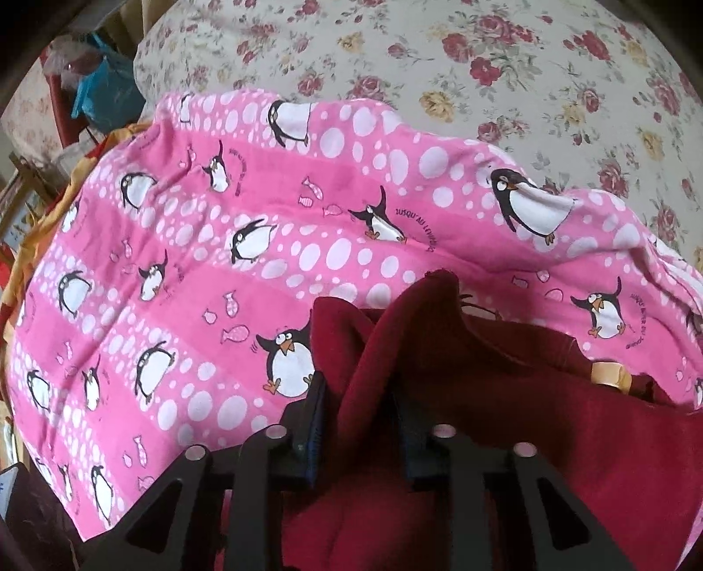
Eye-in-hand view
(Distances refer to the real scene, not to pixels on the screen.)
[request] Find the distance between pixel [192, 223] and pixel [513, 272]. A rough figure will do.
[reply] 293 millimetres.
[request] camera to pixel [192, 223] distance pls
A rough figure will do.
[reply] 232 millimetres.
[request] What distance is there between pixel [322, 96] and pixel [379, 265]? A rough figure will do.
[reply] 157 millimetres.
